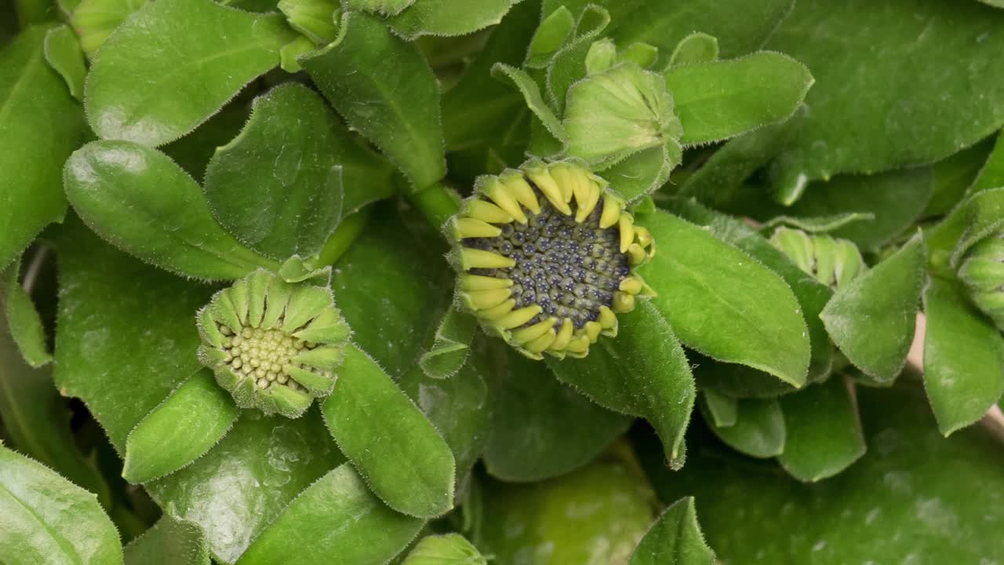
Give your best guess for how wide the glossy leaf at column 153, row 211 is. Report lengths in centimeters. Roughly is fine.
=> 1 centimeter.
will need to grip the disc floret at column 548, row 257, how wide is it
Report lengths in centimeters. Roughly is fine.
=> 2 centimeters.
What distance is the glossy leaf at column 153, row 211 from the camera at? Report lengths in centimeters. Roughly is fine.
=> 17 centimeters.
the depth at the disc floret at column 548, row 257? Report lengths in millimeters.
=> 168 millimeters.
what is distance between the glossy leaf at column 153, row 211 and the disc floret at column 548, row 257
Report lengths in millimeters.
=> 40 millimeters.
